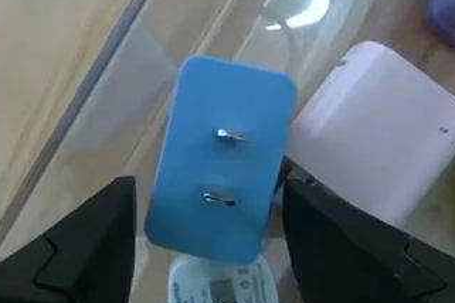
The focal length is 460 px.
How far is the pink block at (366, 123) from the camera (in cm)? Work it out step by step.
Actual size ≈ 4.2 cm
Edges: (319, 88), (438, 177)
Size in pixels = √((438 - 319)² + (177 - 88)²) = 149 px
Depth = focal length × actual size / size in pixels = 460 × 4.2 / 149 = 13.0 cm
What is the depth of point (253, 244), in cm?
10.9
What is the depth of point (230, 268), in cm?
12.8
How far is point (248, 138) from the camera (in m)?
0.108
